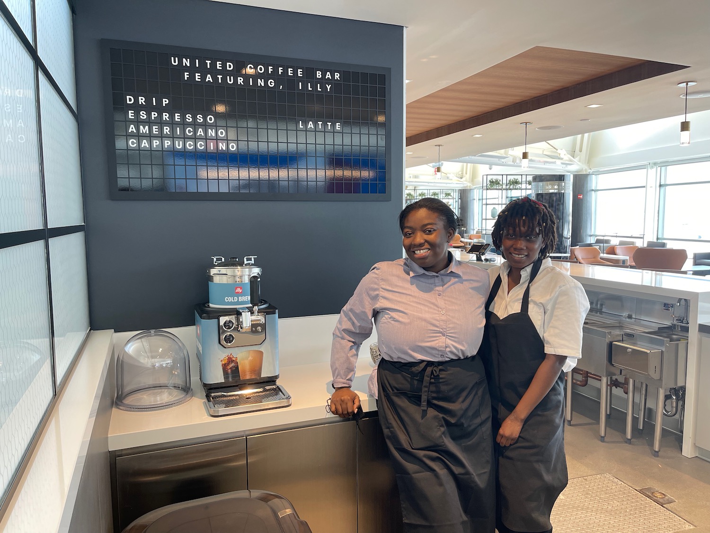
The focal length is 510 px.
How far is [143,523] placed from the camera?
149 centimetres

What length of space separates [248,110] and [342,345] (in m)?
1.18

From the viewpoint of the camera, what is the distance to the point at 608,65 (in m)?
4.02

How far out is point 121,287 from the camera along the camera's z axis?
7.25 ft

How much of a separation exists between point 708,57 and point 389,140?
2518 mm

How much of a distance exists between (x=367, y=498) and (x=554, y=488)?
2.41ft

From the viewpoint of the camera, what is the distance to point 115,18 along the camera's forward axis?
6.95 feet

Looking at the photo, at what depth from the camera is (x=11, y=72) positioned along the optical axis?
103cm

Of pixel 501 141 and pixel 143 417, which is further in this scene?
pixel 501 141

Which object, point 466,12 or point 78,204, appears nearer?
point 78,204

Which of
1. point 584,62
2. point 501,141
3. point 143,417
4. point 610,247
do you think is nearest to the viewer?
point 143,417

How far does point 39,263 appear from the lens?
48.2 inches

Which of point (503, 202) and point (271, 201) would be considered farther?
point (503, 202)

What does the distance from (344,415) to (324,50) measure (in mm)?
1678

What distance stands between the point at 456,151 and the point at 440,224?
24.5 ft

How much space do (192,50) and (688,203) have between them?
38.0 feet

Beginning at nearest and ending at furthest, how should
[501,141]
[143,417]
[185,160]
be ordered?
[143,417], [185,160], [501,141]

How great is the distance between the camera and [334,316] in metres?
2.56

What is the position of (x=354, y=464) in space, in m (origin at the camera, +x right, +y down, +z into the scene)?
(0.00, 0.78, 2.03)

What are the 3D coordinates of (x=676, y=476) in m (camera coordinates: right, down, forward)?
(1.83, 1.19, 2.92)

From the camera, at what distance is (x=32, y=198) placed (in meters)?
1.18

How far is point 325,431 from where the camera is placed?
77.9 inches

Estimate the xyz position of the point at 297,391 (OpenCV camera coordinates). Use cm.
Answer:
(-24, 51, 211)
